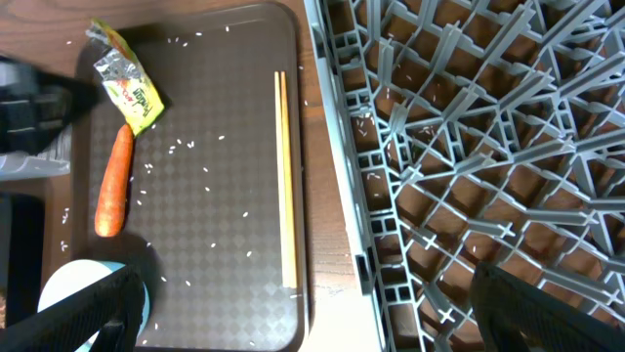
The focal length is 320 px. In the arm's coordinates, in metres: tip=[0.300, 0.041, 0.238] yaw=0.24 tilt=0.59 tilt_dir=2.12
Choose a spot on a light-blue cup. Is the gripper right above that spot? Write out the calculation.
Light-blue cup: pixel (81, 272)
Going straight down, the gripper lands at: (350, 246)
Error right in the picture: about -0.297 m
Error up in the picture: about -0.041 m
Picture right, in the arm's axes = (cos(yaw), sin(yaw)) = (cos(0.24), sin(0.24)) = (0.971, 0.238)
Picture up, in the arm's axes = (-sin(yaw), cos(yaw)) = (-0.238, 0.971)
Move = error right * picture right + error up * picture up = -0.297 * (0.971, 0.238) + (-0.041) * (-0.238, 0.971) = (-0.279, -0.110) m
Goal = tip + move = (0.300, 0.041) + (-0.279, -0.110) = (0.021, -0.069) m
Length of the move = sqrt((-0.279)^2 + (-0.110)^2) = 0.300 m
Lined up (within 0.02 m)? 0.300 >= 0.02, so no
